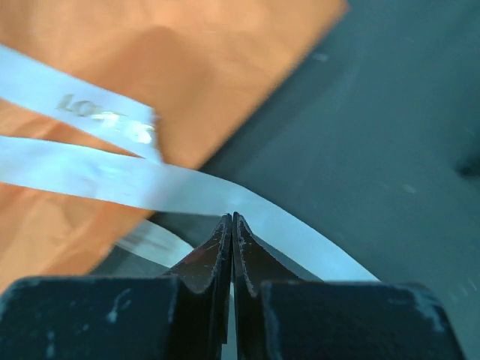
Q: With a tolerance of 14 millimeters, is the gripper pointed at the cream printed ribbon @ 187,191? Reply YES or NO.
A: NO
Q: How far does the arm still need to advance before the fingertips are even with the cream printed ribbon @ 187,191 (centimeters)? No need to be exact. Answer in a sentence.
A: The approach-axis offset between the TCP and the cream printed ribbon @ 187,191 is 3 centimeters.
